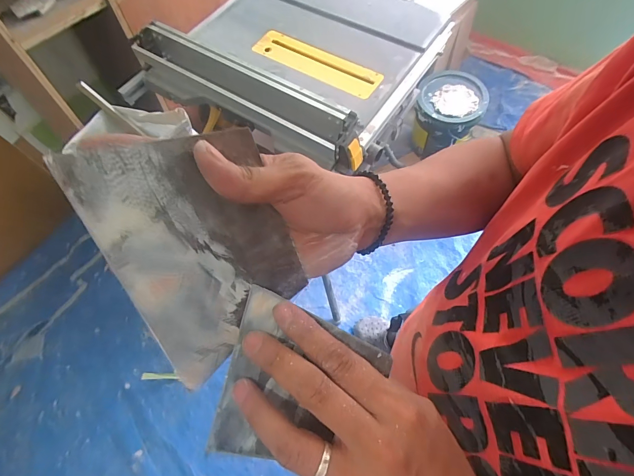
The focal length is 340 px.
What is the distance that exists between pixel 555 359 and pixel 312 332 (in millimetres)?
150

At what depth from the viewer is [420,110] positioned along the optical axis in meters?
1.50

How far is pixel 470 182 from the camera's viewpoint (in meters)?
0.33

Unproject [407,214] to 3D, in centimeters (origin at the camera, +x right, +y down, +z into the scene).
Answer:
(7.5, -1.9, 28.4)

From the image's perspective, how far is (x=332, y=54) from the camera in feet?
2.87

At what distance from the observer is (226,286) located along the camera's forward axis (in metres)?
0.21

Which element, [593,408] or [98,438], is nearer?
[593,408]

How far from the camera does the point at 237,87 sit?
790mm

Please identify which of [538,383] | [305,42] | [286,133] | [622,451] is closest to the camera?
[622,451]

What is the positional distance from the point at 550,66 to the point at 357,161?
188.1 centimetres

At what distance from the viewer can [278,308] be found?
0.706 ft

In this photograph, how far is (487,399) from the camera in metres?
0.25

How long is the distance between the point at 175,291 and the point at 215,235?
0.04 m

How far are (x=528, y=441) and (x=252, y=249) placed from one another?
21.1cm

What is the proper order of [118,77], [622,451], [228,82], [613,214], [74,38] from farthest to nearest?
[118,77] > [74,38] > [228,82] > [613,214] > [622,451]

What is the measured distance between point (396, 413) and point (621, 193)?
173 millimetres

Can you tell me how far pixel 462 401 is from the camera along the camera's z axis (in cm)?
27.3

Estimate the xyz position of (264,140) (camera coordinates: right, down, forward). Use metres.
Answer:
(-0.140, -0.259, 0.910)

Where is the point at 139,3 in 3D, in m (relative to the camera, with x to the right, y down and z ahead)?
(-0.523, -0.690, 1.015)

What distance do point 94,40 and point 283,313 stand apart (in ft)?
5.00

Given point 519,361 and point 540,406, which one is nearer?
point 540,406

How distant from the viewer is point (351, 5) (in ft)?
3.31

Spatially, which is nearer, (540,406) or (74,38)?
(540,406)
